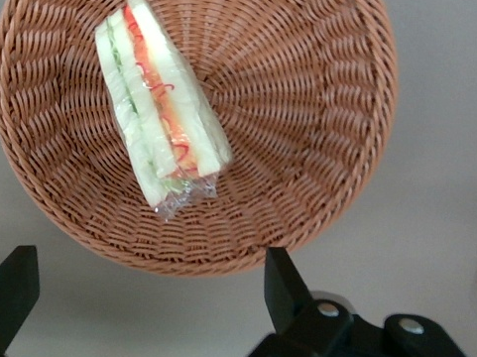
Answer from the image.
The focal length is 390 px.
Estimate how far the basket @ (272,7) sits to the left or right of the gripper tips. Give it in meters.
0.081 right
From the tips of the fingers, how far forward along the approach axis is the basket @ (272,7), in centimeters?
15.2
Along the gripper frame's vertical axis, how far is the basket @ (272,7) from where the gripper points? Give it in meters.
0.122 up
